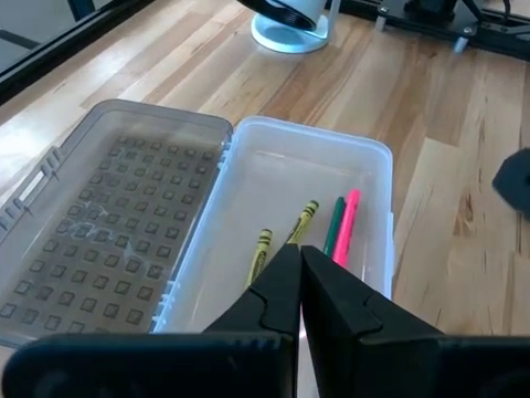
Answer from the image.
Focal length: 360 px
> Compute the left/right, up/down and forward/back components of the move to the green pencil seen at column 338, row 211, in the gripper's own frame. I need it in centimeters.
Right by 4.4cm, then down by 5.2cm, then forward by 17.7cm.
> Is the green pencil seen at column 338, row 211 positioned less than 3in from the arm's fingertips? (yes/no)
No.
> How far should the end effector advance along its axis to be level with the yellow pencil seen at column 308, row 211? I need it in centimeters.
17.6cm.
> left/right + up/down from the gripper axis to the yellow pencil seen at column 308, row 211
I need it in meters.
Right by 0.020m, then down by 0.051m.
